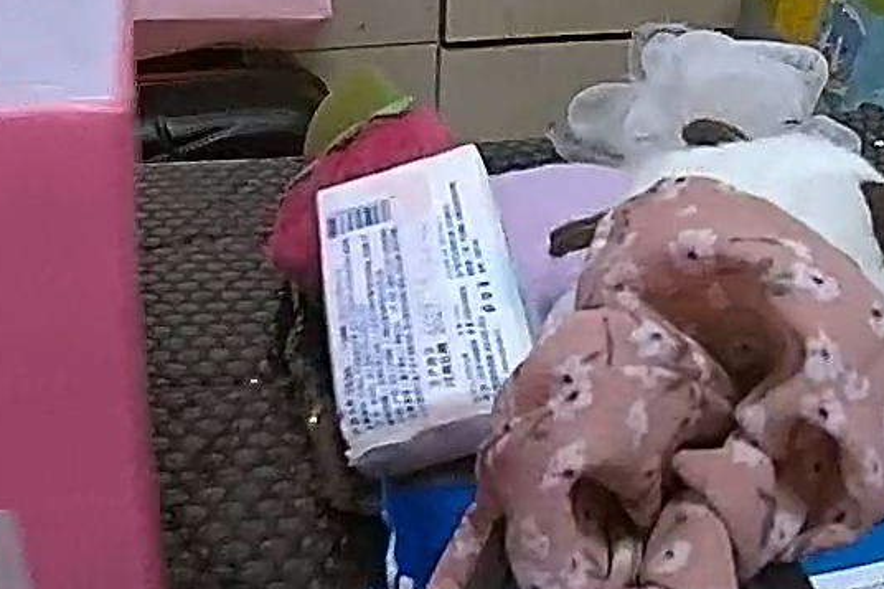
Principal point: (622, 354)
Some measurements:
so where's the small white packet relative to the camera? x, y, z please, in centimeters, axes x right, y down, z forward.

[-4.3, 0.4, 26.5]

